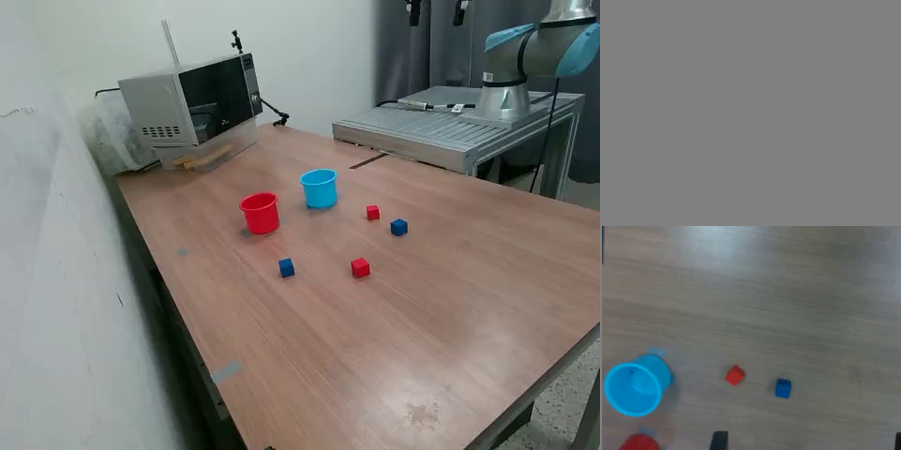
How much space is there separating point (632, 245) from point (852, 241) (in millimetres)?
374

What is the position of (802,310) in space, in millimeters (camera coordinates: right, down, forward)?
(91, -51, 509)

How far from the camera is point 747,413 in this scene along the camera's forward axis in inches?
22.42

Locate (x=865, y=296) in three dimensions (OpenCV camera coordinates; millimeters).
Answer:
(197, -73, 495)

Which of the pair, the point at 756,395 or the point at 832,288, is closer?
the point at 832,288

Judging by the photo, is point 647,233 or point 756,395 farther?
point 756,395

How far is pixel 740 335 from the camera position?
20.87 inches

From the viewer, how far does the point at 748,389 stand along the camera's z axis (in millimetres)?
556

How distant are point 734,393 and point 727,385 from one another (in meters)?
0.021

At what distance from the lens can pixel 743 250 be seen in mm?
490

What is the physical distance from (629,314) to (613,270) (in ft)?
0.269

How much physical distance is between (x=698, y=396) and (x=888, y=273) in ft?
1.350

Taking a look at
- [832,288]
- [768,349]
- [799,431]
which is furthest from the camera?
[799,431]

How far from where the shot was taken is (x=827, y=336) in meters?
0.518

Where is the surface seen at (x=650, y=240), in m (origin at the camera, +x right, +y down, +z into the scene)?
(-0.174, -0.171, 0.499)

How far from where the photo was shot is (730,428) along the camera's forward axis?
58.1 centimetres

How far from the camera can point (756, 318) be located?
520 mm

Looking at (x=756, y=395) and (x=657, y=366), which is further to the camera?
(x=756, y=395)

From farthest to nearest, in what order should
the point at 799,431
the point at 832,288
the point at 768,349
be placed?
the point at 799,431 > the point at 768,349 > the point at 832,288

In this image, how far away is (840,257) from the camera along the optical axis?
1.580 feet

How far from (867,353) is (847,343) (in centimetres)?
4.0

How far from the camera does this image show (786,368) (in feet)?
1.770

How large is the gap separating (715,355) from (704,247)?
196 millimetres
